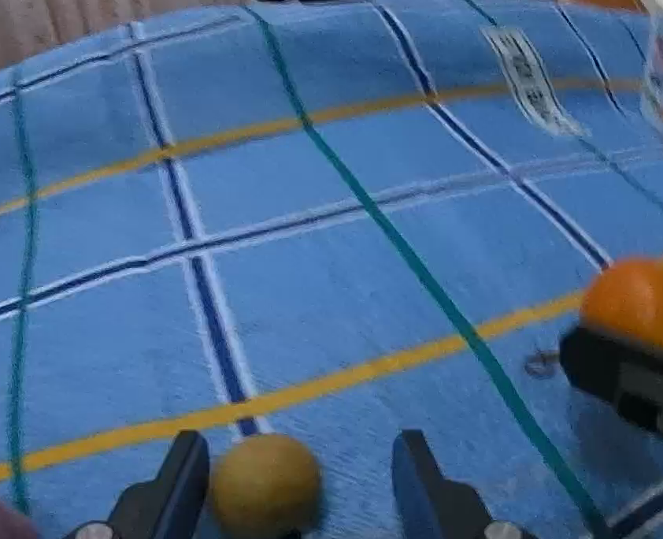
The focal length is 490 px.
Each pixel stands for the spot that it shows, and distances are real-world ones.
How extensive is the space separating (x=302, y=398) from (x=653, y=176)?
23.8 cm

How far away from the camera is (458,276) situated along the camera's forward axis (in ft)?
0.573

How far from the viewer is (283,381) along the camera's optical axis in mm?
144

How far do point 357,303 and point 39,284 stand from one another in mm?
135

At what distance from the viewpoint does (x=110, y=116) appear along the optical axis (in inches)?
9.39

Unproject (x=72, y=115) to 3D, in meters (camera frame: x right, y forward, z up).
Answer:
(-0.144, 0.235, 0.091)

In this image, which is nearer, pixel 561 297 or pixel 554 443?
pixel 554 443

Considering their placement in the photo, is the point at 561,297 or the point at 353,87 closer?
the point at 561,297

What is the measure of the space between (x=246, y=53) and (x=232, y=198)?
10.0cm

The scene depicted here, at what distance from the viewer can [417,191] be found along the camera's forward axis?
0.214 meters

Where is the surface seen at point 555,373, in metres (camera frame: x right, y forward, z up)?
(0.073, 0.142, -0.032)

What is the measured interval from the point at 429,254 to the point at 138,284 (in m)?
0.114

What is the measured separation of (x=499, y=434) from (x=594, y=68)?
0.993 feet

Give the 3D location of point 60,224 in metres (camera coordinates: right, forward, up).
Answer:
(-0.131, 0.208, 0.025)

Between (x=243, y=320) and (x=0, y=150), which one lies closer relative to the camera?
(x=243, y=320)

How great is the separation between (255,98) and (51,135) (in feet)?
0.386

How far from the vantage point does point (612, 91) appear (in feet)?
0.991

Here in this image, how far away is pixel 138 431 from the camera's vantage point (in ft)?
0.429

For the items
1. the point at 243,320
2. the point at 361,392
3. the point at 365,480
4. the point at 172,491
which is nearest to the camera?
the point at 172,491

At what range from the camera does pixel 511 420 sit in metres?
0.131

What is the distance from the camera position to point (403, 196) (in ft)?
0.693

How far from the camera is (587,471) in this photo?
11.7cm

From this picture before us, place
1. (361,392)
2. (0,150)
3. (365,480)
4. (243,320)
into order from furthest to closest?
(0,150) > (243,320) > (361,392) > (365,480)
